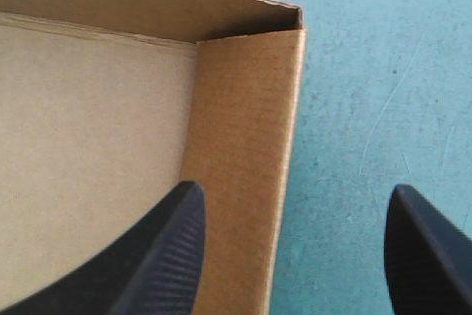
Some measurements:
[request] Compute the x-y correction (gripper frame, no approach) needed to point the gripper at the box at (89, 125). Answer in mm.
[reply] Left: 117 mm, down: 48 mm.
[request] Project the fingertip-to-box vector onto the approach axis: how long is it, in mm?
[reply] 156 mm.
